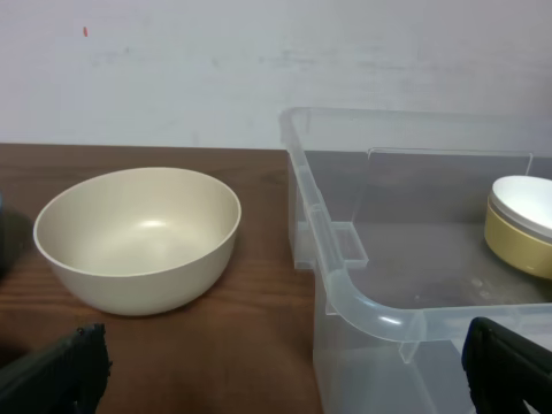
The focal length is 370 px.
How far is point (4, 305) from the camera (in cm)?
29.9
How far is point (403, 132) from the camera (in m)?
0.37
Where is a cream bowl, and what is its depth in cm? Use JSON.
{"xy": [138, 239], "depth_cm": 36.9}
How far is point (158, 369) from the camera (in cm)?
25.9
